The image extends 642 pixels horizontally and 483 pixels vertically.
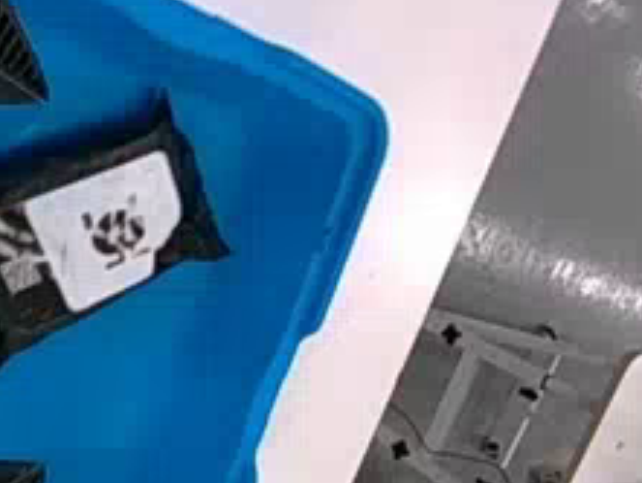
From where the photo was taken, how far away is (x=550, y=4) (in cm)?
48.0

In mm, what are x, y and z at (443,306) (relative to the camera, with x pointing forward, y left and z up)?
(1888, -359, -197)

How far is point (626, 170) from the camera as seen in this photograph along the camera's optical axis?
2.253 meters

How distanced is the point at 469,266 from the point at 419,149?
1.515 meters

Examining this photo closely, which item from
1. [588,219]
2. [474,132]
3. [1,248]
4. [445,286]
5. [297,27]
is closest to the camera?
[1,248]

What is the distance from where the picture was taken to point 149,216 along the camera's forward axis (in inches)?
11.42

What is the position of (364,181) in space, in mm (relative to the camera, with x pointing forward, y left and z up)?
(313, -21, 29)

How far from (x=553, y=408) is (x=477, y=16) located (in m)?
2.401

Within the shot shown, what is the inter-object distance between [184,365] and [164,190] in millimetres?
116

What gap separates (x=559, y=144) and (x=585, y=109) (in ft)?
0.446

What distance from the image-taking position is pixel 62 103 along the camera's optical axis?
276mm

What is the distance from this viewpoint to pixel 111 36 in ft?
0.824

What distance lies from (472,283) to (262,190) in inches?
66.29

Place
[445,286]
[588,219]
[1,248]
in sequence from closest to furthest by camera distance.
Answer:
[1,248] < [445,286] < [588,219]

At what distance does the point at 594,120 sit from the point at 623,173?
322 mm

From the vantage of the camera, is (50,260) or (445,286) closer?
(50,260)

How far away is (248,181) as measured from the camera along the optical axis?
0.346m

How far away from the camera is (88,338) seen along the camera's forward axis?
12.68 inches

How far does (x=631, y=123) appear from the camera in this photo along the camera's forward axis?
2173 millimetres

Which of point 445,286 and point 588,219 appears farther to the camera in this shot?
point 588,219

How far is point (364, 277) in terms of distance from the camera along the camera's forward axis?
449 millimetres

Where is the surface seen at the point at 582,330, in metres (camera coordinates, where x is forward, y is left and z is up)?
(2.471, -1.001, -0.345)

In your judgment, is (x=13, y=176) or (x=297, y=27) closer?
(x=13, y=176)
